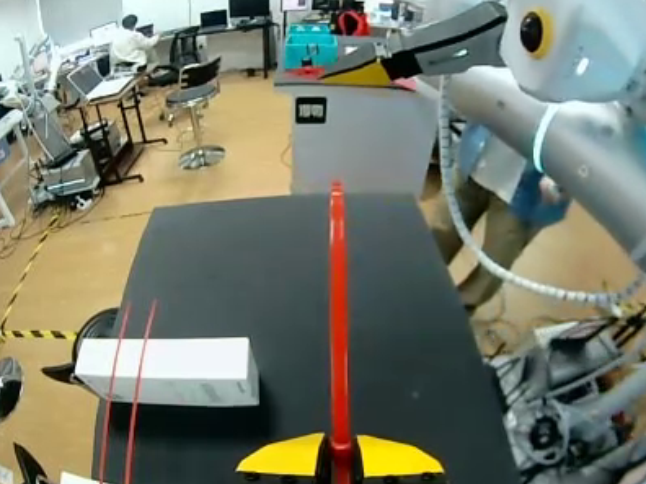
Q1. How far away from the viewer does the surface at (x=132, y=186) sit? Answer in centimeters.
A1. 231.6

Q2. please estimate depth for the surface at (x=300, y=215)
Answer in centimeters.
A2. 82.2

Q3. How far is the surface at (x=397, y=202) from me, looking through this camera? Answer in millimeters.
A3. 878

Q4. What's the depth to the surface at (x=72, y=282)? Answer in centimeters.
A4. 164.0

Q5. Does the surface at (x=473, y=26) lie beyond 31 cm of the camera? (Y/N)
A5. N

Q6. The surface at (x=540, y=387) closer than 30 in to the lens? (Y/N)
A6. N

